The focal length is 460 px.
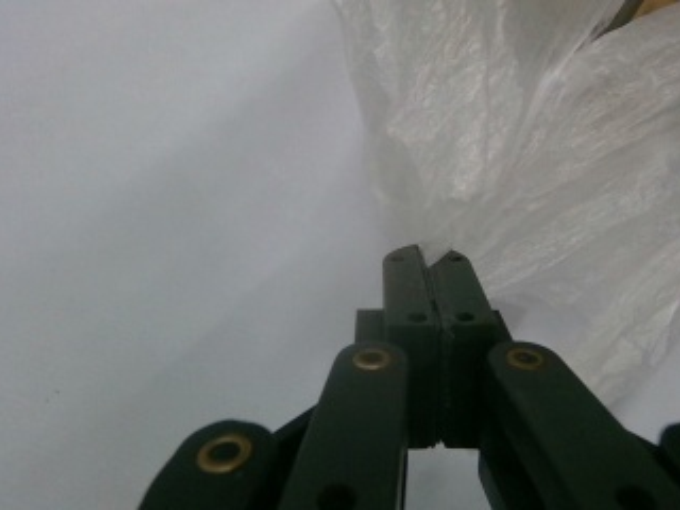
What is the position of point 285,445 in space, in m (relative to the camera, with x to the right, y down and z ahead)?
(-0.007, 0.027, 0.065)

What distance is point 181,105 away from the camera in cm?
20.4

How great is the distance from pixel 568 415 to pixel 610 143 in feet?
0.527

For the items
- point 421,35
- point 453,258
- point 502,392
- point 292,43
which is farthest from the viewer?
point 292,43

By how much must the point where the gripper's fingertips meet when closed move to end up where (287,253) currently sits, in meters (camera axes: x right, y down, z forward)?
(-0.038, -0.002, 0.058)

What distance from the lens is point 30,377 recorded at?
146 mm

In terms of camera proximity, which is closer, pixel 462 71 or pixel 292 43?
pixel 462 71

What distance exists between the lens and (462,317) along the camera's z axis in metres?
0.083

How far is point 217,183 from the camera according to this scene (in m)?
0.184

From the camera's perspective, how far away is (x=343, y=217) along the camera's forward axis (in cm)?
17.8

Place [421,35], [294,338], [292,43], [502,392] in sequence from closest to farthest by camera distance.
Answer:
1. [502,392]
2. [294,338]
3. [421,35]
4. [292,43]

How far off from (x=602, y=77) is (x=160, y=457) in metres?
0.216

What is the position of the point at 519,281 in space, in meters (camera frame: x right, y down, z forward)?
(0.064, 0.009, 0.159)

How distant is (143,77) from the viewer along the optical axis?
8.34 inches

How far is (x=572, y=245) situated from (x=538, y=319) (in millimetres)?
31

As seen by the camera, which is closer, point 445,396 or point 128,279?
point 445,396

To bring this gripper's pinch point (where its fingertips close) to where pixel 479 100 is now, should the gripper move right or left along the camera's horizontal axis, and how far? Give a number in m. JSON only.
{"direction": "right", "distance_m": 0.035}

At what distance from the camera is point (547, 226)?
0.166m

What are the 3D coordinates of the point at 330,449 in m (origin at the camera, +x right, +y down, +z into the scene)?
(-0.001, 0.023, 0.055)

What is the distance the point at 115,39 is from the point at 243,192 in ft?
0.363

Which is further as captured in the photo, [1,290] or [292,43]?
[292,43]

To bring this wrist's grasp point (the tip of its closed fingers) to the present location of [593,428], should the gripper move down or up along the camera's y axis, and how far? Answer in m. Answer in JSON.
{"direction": "down", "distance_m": 0.019}

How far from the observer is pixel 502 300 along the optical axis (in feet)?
0.522

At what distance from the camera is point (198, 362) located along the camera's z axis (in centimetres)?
14.9

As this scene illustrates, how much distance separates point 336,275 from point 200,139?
0.275 feet

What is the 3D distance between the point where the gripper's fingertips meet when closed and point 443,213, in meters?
0.054

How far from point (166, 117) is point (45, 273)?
0.257 ft
